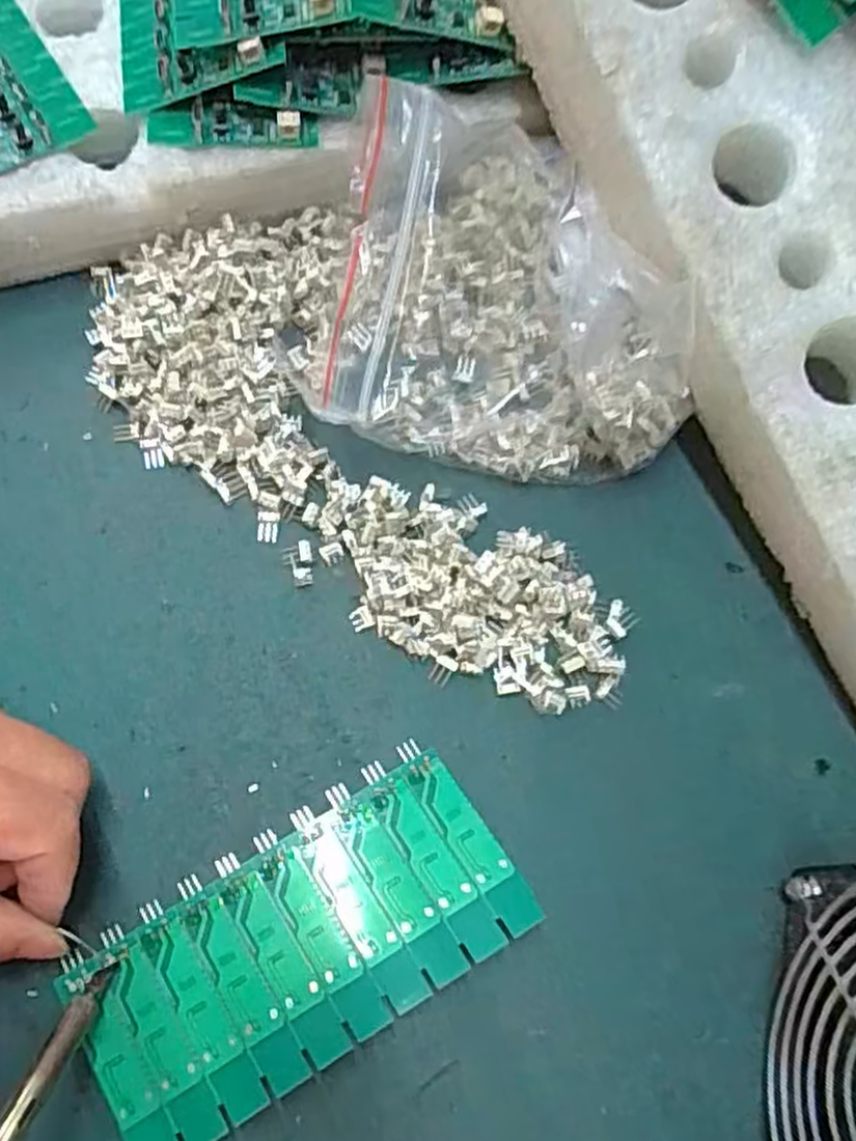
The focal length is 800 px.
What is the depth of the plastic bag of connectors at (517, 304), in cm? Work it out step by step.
Opposite edges: (327, 308), (691, 398)
Physical size ≈ 13.8 cm
Size in the image = √((691 − 327)² + (398 − 308)²) = 375 px
Distance from the camera = focal length × physical size ÷ size in the image = 800 × 13.8 ÷ 375 = 29.4 cm
